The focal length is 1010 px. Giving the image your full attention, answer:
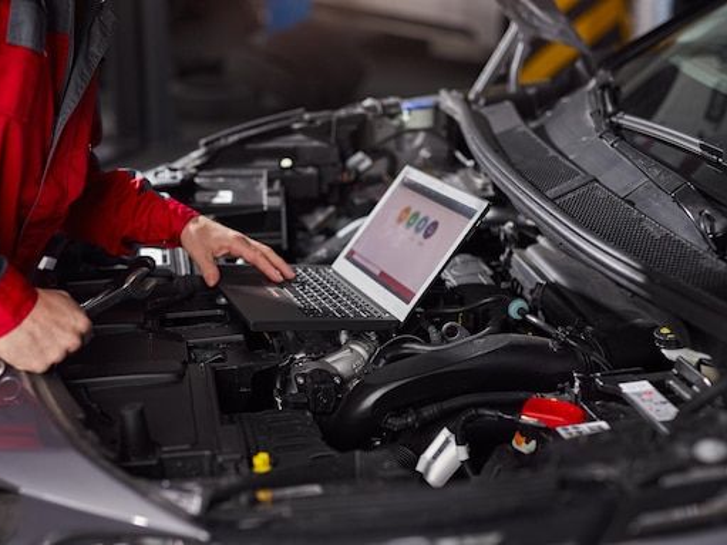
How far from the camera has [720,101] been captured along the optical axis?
237 centimetres

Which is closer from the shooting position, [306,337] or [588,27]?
[306,337]

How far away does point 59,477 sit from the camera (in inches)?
57.5

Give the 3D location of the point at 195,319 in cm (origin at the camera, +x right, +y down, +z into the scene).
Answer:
(-36, 10, 217)

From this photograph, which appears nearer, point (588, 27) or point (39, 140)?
point (39, 140)

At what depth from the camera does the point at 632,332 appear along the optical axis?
201 cm

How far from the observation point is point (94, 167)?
230 centimetres

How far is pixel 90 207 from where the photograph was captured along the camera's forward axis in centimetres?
226

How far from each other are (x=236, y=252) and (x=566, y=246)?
72 cm

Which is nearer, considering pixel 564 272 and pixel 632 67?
pixel 564 272

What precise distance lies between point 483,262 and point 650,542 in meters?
1.19

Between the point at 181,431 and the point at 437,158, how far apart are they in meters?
1.51

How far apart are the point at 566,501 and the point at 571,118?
1450 mm

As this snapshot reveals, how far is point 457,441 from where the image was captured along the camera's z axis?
1756mm

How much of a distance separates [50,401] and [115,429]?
0.37 feet

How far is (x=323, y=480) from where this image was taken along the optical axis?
154 cm

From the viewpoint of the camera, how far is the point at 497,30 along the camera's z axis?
20.7ft

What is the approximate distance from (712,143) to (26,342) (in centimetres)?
144

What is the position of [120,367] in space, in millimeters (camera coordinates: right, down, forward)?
(-436, 171, 1815)

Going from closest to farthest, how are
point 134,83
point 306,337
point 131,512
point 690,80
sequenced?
point 131,512
point 306,337
point 690,80
point 134,83

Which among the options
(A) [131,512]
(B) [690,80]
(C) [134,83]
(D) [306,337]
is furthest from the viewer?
(C) [134,83]

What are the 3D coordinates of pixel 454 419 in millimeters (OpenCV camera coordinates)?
(170, 273, 1891)

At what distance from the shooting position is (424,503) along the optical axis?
131 cm
